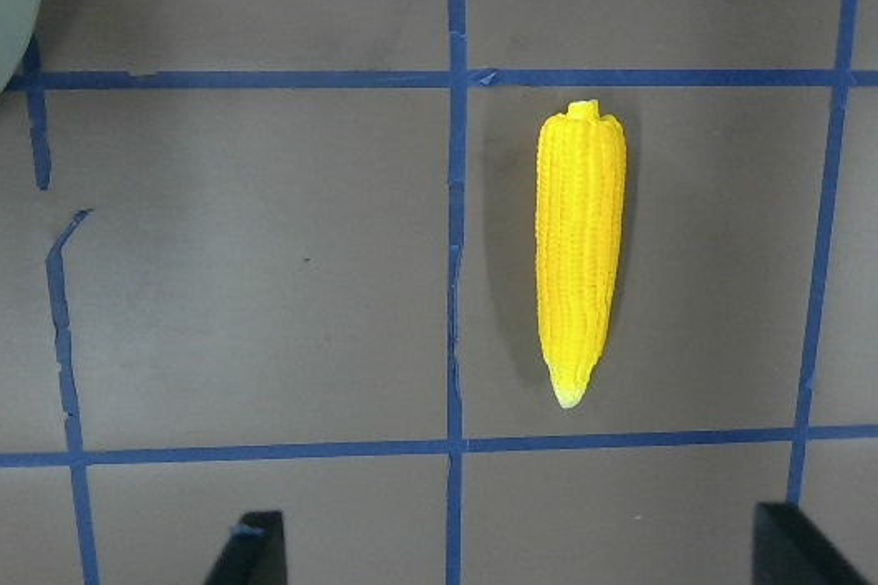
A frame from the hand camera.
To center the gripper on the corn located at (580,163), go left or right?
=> It's right for the corn located at (580,163).
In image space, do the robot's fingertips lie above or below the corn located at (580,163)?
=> The robot's fingertips appear below the corn located at (580,163) in the photo.
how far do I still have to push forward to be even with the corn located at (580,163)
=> Around 275 mm to go.
